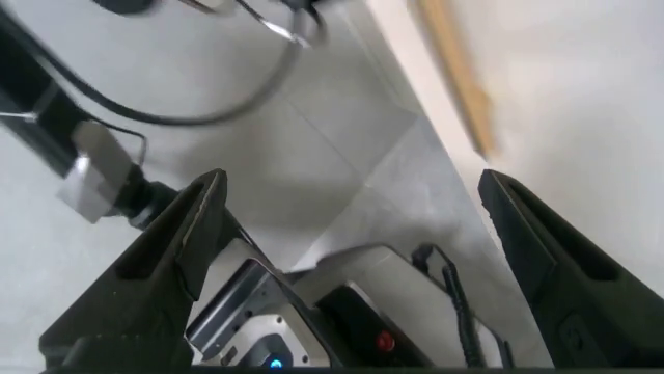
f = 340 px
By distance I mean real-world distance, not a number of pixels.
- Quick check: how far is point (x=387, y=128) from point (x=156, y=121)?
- About 596 millimeters
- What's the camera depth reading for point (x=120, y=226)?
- About 671 millimeters
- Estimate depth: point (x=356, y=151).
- About 970 millimeters
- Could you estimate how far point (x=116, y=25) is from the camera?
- About 583 millimeters
